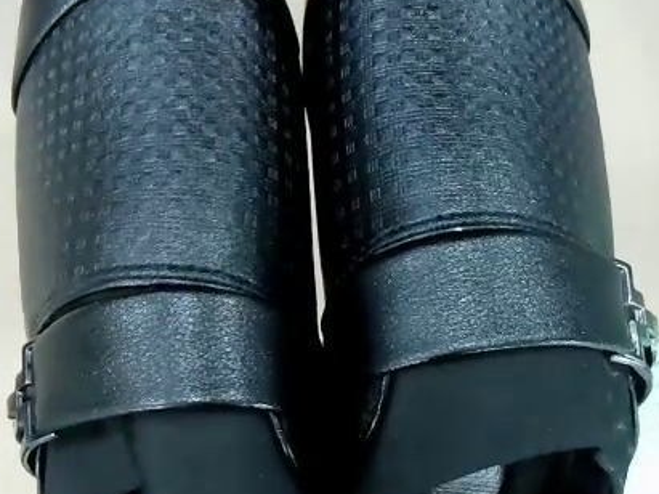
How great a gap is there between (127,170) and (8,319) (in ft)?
0.753

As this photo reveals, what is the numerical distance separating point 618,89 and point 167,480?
37.8 centimetres

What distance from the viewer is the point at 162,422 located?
9.7cm

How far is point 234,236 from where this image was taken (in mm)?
111

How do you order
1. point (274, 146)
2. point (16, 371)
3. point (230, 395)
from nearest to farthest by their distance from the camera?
point (230, 395) → point (274, 146) → point (16, 371)

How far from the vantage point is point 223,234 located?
0.360 feet

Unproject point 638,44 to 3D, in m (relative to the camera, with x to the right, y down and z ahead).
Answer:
(0.217, -0.148, 0.356)

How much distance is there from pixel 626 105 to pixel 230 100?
33.9 centimetres

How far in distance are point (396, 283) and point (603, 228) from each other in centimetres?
5.1

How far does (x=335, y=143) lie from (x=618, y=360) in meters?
0.074

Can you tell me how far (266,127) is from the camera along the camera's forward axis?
4.75 inches

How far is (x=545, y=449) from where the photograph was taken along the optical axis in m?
0.097

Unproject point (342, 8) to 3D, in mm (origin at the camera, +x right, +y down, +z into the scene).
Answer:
(3, -54, 124)

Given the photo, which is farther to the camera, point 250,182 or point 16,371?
point 16,371

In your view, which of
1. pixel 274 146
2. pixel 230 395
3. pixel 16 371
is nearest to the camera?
pixel 230 395

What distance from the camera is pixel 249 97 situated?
0.118 m

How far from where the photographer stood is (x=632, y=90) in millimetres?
360

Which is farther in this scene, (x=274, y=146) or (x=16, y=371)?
(x=16, y=371)

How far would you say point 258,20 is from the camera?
0.123 meters

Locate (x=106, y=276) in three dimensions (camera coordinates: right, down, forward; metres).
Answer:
(-0.042, 0.005, 0.105)

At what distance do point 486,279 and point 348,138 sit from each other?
0.042m

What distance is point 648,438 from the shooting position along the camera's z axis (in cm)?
60.7
